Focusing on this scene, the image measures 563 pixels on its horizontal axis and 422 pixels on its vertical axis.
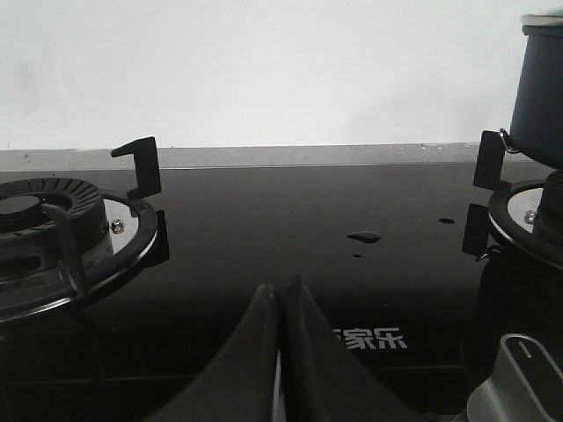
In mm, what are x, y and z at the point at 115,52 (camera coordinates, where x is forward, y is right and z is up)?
(504, -193, 162)

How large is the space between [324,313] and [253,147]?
34.0 cm

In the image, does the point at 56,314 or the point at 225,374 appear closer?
the point at 225,374

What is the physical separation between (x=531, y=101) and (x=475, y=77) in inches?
10.37

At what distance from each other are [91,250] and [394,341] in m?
0.204

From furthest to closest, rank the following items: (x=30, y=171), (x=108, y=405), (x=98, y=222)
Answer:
(x=30, y=171), (x=98, y=222), (x=108, y=405)

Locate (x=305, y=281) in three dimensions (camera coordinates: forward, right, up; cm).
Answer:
(27.6, 1.5, -5.8)

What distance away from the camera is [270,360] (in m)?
0.074

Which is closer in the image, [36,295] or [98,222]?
[36,295]

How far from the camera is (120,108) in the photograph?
53.0cm

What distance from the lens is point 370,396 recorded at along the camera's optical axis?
0.201 ft

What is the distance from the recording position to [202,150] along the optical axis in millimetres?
541

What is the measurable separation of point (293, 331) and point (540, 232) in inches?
11.39

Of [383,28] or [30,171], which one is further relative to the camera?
[383,28]

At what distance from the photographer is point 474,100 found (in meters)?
0.547

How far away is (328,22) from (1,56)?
0.379 metres

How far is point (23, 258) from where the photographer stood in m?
0.263

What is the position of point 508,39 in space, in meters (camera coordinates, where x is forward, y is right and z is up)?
(0.520, 0.271, 0.182)

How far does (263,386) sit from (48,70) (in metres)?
0.546

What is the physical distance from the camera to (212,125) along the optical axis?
54.4cm

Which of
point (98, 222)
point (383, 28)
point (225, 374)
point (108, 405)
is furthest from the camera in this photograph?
point (383, 28)

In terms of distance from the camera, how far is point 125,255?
0.953ft

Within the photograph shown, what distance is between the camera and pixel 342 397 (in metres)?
0.061
